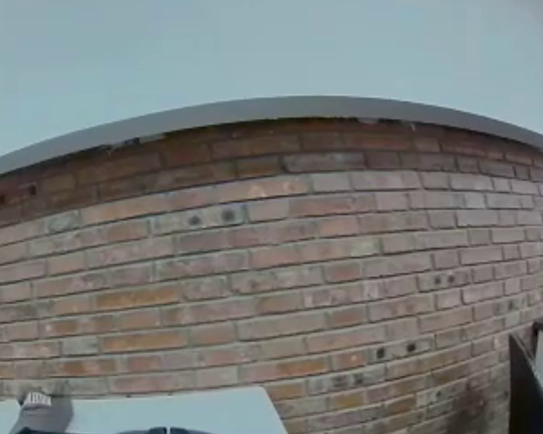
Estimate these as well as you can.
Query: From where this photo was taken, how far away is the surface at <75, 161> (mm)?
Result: Approximately 634 mm
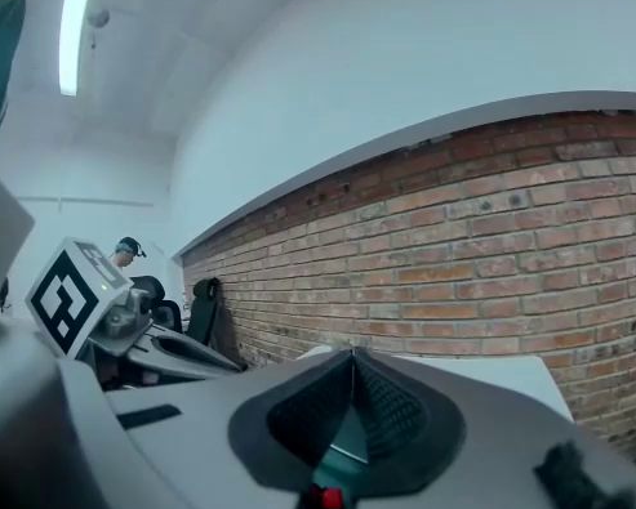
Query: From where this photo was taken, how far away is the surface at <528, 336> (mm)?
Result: Approximately 323 mm
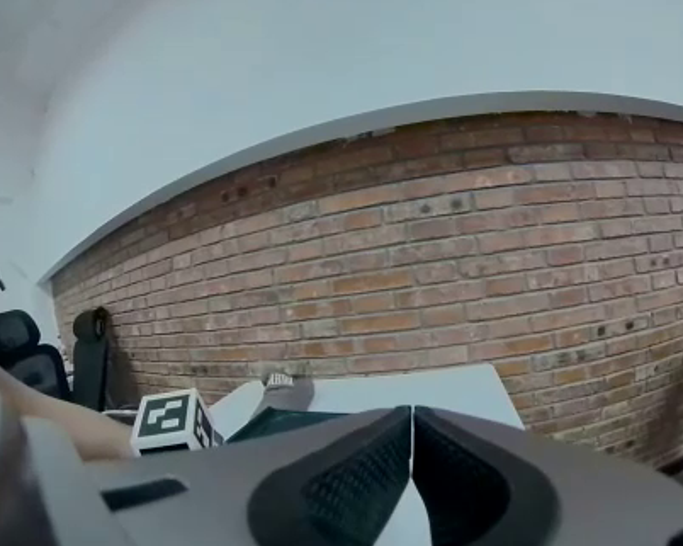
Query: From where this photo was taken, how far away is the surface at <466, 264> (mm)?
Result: Approximately 616 mm
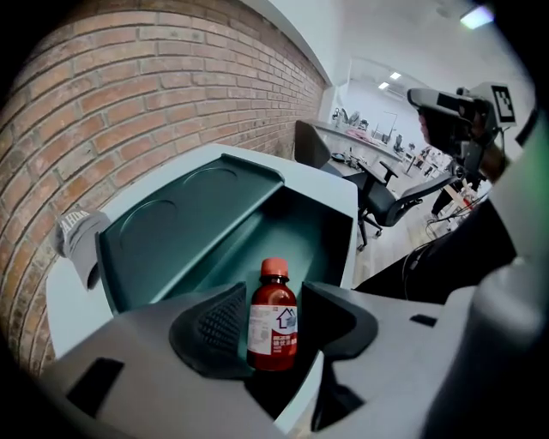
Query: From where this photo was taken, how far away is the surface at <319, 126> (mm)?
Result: Approximately 1178 mm
